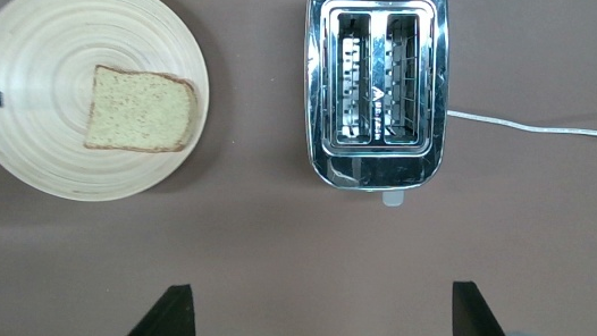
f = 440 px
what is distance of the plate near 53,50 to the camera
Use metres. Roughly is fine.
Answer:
I'd say 0.61 m.
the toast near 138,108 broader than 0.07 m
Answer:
yes
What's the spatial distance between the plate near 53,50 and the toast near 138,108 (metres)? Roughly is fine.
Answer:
Best guess: 0.14 m.
